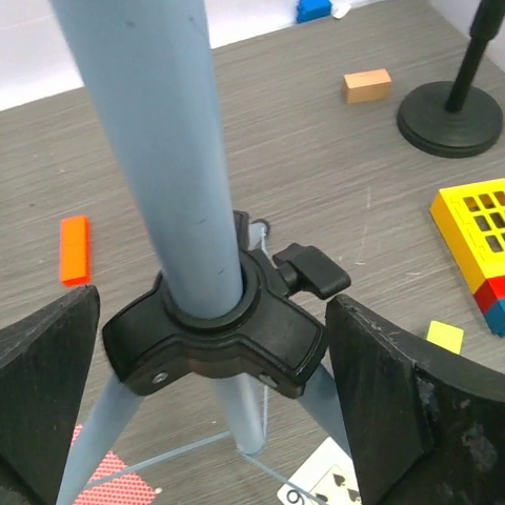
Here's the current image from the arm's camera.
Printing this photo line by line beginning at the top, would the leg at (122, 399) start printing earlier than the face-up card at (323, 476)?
yes
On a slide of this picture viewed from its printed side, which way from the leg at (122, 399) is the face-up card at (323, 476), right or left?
right
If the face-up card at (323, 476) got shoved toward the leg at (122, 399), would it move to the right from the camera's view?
no
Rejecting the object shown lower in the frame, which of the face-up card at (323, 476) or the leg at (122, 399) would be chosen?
the leg
